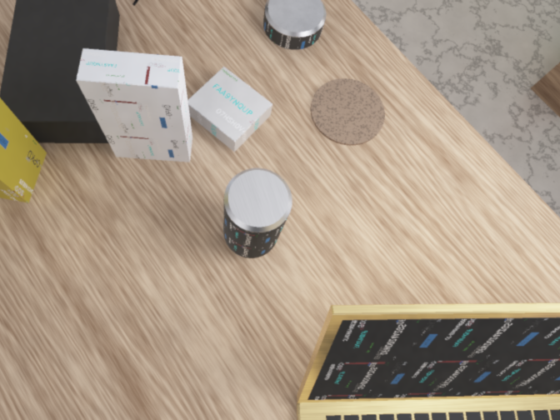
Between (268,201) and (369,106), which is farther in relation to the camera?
(369,106)

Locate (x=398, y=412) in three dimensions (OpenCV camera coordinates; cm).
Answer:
(12.6, 21.6, 48.5)

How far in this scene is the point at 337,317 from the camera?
1.091ft

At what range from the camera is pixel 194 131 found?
0.575m

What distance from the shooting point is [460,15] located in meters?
1.660

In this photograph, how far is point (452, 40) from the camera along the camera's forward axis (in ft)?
5.310

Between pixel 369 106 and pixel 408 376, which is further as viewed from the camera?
pixel 369 106

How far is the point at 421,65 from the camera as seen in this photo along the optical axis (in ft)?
5.145

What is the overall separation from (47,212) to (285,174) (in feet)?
0.961

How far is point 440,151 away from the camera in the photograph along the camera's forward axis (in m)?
0.609

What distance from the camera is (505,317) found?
35.1 centimetres

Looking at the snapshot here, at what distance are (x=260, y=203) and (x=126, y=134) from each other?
0.612ft

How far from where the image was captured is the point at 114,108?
0.441 metres

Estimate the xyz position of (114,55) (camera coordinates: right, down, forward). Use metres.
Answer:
(-0.155, -0.145, 0.408)

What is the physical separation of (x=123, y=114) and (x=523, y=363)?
0.455m

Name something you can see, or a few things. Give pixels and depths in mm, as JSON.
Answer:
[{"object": "box", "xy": [55, 66], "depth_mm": 519}, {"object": "can", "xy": [294, 22], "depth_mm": 605}, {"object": "coaster", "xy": [347, 112], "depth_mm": 607}]

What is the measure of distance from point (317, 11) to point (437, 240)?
34.4 centimetres
